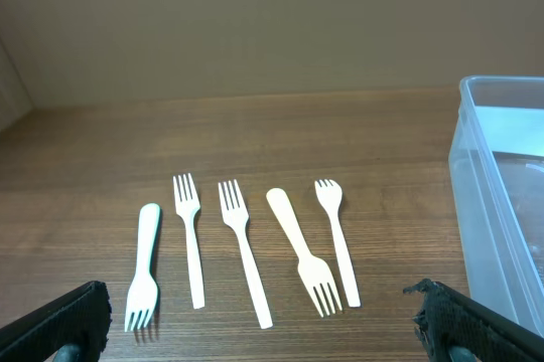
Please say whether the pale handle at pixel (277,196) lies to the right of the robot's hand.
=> Yes.
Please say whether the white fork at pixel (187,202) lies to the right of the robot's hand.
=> No.
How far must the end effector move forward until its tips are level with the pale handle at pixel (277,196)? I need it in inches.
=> 10 in.
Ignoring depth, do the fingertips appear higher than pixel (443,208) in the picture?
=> No.
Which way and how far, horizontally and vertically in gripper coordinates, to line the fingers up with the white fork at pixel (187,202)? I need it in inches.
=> 4 in left, then 5 in down.
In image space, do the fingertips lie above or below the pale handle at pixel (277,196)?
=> Below.
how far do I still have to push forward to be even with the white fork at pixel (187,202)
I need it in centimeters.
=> 26 cm.
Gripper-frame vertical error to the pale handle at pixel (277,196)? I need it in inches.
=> 4 in down.
